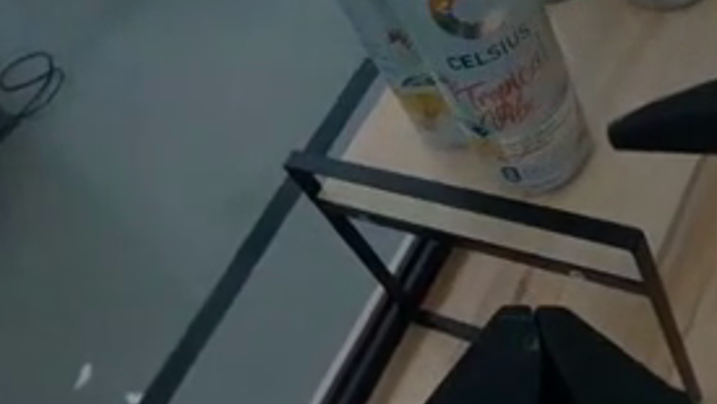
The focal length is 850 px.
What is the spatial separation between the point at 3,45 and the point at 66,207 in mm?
1001

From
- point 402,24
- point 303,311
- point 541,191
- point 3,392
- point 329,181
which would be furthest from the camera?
point 3,392

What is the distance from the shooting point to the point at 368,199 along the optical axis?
16.98 inches

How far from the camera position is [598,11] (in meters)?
0.464

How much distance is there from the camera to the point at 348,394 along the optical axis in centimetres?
55.4

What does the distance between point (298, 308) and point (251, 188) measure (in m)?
0.397

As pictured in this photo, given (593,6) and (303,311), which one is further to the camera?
(303,311)

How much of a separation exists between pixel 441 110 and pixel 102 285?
177.3 centimetres

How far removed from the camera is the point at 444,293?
580 mm

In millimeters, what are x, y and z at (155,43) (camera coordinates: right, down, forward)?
(-596, -474, 2605)

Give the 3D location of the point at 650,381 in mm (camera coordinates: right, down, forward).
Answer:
(28, 17, 78)

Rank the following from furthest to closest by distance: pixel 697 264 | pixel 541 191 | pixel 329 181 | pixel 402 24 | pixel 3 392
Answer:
pixel 3 392, pixel 697 264, pixel 329 181, pixel 541 191, pixel 402 24

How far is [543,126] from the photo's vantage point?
377mm

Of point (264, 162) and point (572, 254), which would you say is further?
point (264, 162)

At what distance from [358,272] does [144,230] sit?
2.100 ft

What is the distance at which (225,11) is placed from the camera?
2.550 meters

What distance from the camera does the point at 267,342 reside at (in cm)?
173.1

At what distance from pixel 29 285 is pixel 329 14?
1.026 m

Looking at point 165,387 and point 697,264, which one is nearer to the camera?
point 697,264

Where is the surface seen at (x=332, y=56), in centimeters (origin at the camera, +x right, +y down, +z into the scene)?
(-6.1, -37.5, 219.4)

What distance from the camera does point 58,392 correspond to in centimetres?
192.1

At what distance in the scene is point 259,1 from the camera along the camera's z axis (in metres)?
2.495

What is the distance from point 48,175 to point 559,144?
2253mm
